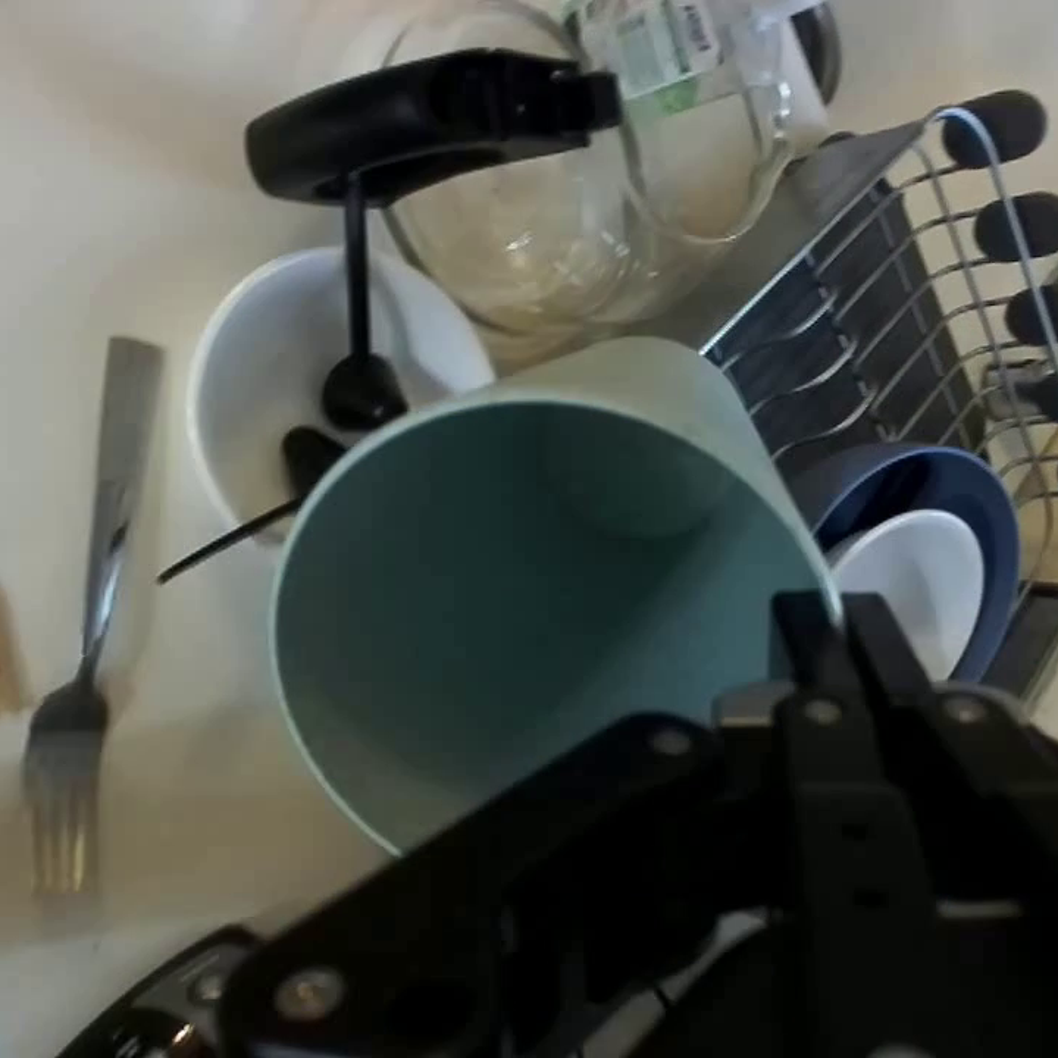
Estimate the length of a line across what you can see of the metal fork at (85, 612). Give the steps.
True size: about 20.3 cm
Endpoints: (49, 892), (122, 339)
Size in pixels = sqrt((122 - 49)^2 + (892 - 339)^2) = 558 px
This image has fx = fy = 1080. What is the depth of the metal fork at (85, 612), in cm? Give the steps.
Distance = focal length * true size / size in pixels = 1080 * 20.3 / 558 = 39.3 cm
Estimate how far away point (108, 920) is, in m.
0.406
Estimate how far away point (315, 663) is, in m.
0.170
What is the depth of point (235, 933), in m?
0.434
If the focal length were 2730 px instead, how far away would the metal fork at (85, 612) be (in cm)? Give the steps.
Distance = focal length * true size / size in pixels = 2730 * 20.3 / 558 = 99.3 cm
